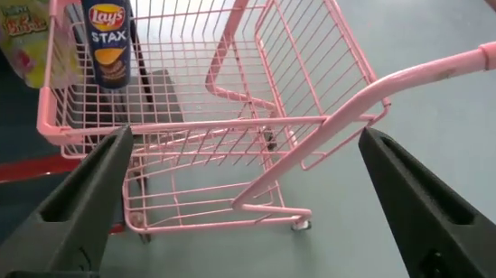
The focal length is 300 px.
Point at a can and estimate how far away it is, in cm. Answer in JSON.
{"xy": [106, 2], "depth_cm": 40.3}
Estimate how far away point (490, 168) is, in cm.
132.5
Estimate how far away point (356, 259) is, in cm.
107.8
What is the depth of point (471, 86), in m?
1.53
